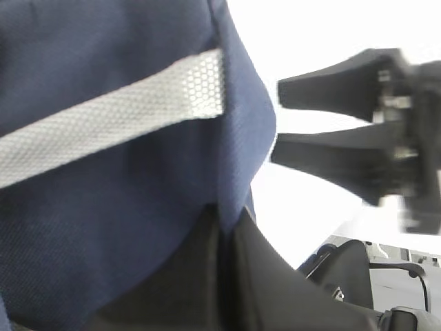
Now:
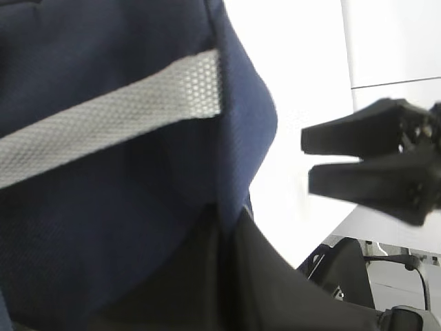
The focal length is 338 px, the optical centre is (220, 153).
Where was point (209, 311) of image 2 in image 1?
on the gripper
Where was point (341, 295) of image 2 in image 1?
[341, 296]
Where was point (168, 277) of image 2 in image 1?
on the gripper
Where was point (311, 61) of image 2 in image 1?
[311, 63]
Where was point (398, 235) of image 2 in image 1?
[398, 236]
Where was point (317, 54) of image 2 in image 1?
[317, 55]
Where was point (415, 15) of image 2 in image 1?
[415, 17]
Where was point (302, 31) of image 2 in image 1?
[302, 32]
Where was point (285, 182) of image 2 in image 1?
[285, 183]
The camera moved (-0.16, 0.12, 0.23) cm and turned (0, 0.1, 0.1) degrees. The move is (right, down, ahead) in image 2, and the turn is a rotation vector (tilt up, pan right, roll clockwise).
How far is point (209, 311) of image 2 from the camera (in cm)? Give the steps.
Same point in image 1: it moves with the camera, so can't triangulate
Depth by eye ≈ 5.8 cm
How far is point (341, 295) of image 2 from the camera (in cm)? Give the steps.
Same point in image 1: (341, 296)
Lens distortion: small
With the camera's turn undone = (341, 296) rotated by (0, -0.1, -0.1) degrees = (341, 296)
Shift in y = 296 - 295 = 1 px, too small to triangulate
Depth by eye ≈ 66.6 cm
